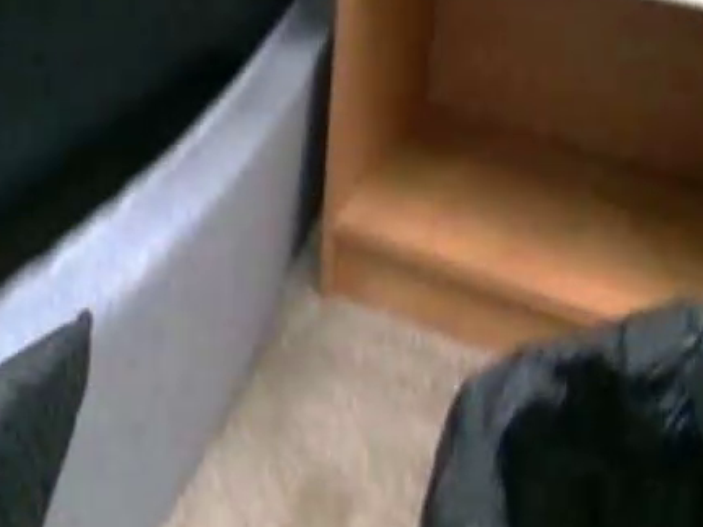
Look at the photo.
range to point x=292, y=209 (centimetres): 75
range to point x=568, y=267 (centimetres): 76
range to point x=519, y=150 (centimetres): 94
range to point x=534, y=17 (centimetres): 96
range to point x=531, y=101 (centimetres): 99
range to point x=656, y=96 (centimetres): 93
